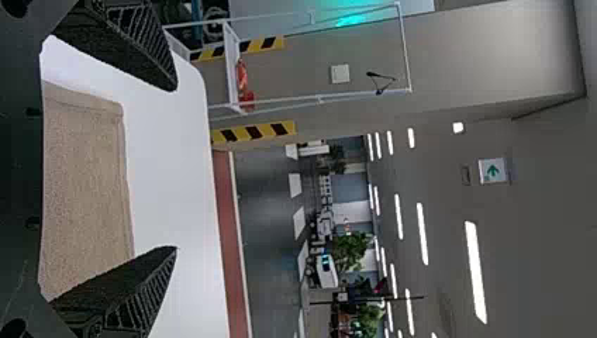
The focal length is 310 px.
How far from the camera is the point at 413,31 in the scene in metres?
2.085

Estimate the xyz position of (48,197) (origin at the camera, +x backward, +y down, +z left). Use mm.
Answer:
(-258, 26, 213)

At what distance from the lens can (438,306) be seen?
5.728 m

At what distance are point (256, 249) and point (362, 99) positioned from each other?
7.857 feet

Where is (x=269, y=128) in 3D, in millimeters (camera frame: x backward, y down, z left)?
(-2214, -282, 210)

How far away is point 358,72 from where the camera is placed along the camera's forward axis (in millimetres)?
2130

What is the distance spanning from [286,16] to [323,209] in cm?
737.7

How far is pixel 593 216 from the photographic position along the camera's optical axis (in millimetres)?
2008

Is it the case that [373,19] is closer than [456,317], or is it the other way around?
[373,19]

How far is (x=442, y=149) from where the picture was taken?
4.618m

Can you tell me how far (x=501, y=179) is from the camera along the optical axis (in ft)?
9.349

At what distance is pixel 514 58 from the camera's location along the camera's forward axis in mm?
1982

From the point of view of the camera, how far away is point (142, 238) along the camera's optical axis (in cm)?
38.2

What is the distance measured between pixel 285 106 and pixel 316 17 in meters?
0.656

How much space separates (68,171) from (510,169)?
3.401m

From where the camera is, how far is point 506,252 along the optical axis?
311.3 centimetres

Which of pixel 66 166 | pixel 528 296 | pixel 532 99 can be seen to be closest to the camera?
pixel 66 166

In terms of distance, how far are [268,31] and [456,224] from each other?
3.782m

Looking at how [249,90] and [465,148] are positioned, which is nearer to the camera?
[249,90]

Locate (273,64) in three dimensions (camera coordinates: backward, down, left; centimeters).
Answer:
(-222.2, -75.7, 18.1)

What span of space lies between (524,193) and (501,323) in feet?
5.462

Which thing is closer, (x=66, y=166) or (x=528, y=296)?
(x=66, y=166)

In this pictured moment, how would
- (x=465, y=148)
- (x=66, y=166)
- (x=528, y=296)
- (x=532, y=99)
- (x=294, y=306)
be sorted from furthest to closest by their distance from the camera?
(x=294, y=306) > (x=465, y=148) > (x=528, y=296) > (x=532, y=99) > (x=66, y=166)
